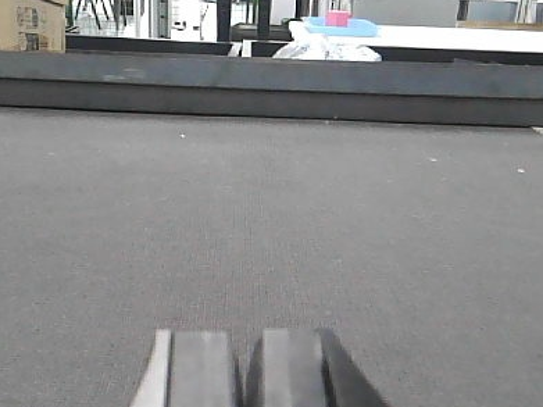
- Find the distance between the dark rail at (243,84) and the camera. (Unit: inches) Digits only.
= 37
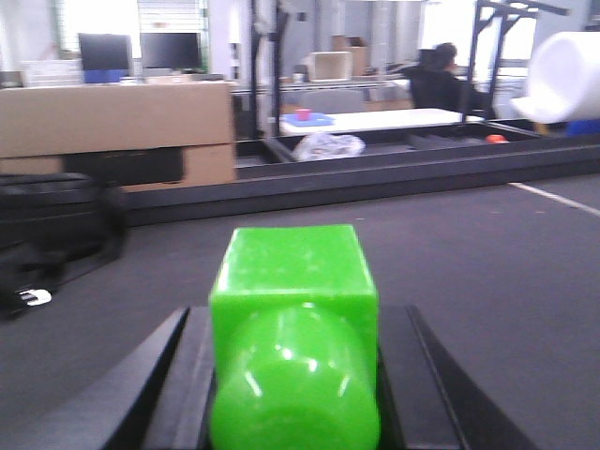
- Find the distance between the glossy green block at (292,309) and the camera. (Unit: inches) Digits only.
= 3
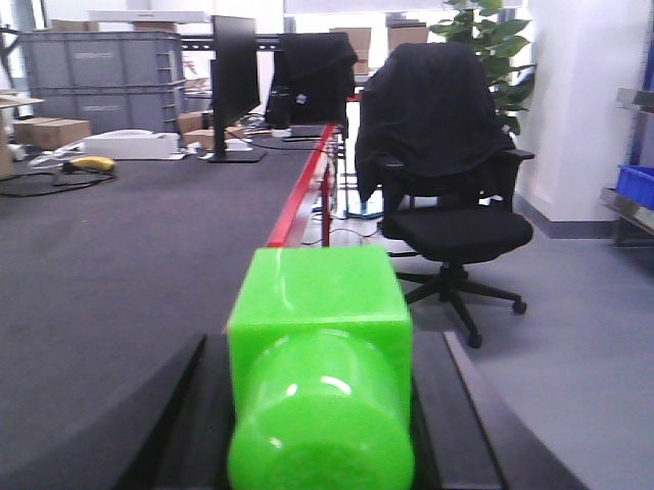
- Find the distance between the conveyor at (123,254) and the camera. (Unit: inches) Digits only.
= 36
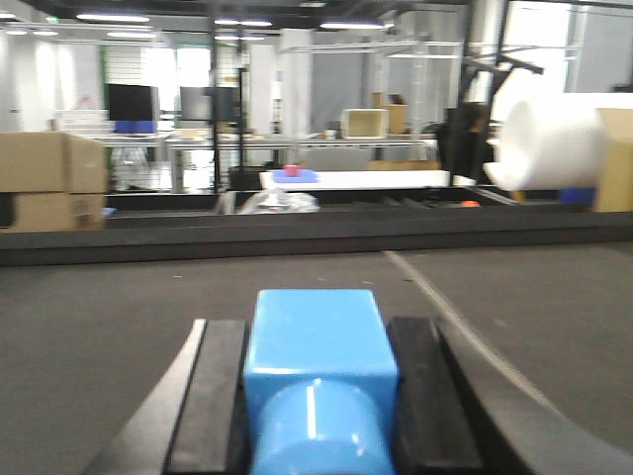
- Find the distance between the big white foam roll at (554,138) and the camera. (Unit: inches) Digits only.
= 60
